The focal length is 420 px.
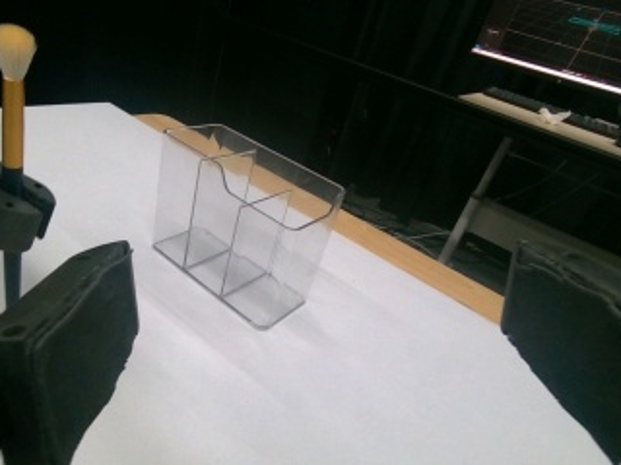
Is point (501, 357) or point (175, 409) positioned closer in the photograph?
point (175, 409)

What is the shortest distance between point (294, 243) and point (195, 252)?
91 mm

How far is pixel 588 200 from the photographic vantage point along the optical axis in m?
1.52

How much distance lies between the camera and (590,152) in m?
0.97

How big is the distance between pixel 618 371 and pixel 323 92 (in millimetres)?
1511

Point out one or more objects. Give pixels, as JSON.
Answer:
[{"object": "brush", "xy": [10, 107]}]

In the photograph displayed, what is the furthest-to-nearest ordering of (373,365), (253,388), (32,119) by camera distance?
(32,119), (373,365), (253,388)

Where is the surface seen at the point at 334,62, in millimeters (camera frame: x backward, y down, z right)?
(-1168, -468, 65)

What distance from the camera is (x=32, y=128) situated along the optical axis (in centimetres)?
45.8

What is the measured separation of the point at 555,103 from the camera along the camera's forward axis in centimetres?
144.2

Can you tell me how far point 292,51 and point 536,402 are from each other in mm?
1141

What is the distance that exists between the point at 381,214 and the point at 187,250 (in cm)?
181.4

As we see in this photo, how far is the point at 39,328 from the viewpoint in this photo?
0.06 meters

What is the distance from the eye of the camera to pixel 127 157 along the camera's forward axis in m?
0.47

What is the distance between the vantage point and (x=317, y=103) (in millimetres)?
1512

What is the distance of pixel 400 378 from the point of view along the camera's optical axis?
29.9 cm

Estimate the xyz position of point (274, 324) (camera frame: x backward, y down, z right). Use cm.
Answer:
(-30.7, 6.7, -2.7)

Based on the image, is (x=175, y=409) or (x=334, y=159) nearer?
(x=175, y=409)
